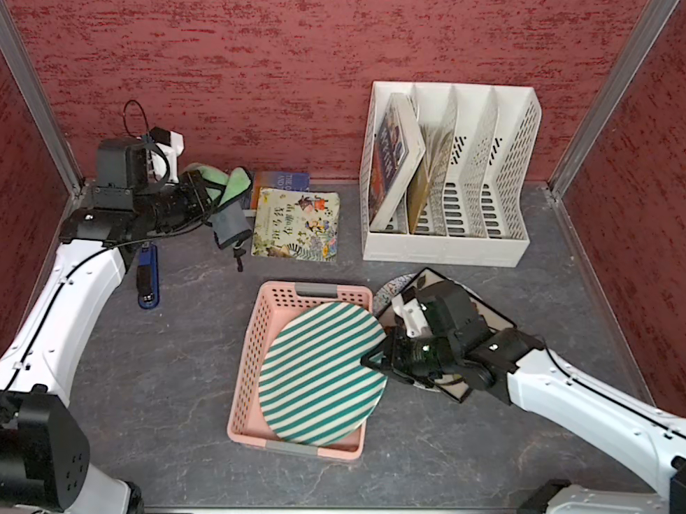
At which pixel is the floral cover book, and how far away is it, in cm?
(289, 224), 113.0 cm
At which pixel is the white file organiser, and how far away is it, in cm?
(447, 173), 104.7 cm
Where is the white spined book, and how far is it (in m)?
(401, 150), 0.951 m
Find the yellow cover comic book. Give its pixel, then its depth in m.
(429, 177), 0.921 m
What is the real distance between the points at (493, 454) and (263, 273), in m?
0.534
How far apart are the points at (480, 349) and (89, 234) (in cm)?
48.2
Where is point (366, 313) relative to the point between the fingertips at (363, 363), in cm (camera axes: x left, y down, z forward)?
-1.0, -7.3, 4.8
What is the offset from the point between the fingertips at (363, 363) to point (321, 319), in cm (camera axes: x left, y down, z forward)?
6.4, -5.4, 10.0
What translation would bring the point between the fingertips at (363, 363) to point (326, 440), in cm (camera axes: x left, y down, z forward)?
6.5, 10.5, -5.2
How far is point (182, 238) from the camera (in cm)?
112.1
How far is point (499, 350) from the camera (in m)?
0.611
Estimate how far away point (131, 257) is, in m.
0.600
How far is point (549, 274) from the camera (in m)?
1.078
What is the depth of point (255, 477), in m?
0.815
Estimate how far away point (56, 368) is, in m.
0.453
